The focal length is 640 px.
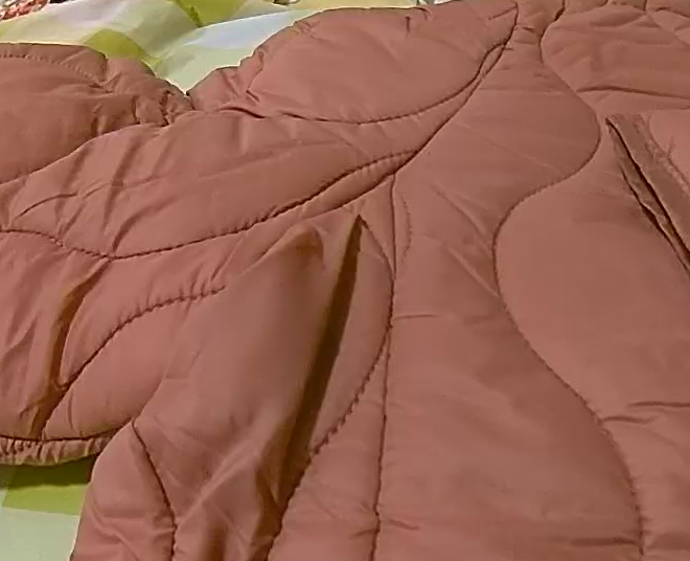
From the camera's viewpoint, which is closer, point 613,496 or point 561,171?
point 613,496

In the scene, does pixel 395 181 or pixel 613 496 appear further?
pixel 395 181

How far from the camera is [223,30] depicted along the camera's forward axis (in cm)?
39.0

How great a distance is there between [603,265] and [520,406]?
5.0 cm

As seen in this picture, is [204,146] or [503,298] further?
[204,146]

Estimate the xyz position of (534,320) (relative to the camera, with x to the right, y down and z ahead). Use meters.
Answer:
(0.041, 0.008, 0.135)

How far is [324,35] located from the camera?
0.259 m

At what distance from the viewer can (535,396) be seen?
12.0 cm

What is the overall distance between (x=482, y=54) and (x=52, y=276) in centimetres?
17.2

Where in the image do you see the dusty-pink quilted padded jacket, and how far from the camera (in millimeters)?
(493,386), 123 millimeters

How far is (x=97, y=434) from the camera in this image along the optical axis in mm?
142

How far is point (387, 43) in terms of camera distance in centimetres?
24.8

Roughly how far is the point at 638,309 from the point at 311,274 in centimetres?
7.4

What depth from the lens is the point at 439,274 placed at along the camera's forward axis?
5.89 inches

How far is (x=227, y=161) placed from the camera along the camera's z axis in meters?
0.187

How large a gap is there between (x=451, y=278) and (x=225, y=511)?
7.3 cm

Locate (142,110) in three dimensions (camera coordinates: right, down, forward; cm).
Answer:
(-7.4, -6.3, 22.1)

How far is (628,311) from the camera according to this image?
0.135 m
